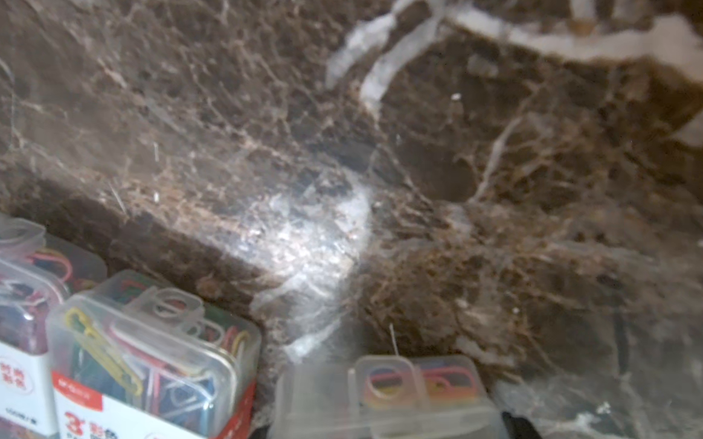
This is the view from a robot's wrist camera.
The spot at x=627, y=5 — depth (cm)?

6.6cm

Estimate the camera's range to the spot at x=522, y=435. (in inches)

3.3in

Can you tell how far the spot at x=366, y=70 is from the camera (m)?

0.085m

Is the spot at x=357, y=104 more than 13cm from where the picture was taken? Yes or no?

no

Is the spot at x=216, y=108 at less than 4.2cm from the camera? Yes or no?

no

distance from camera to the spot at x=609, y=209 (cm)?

7.9cm

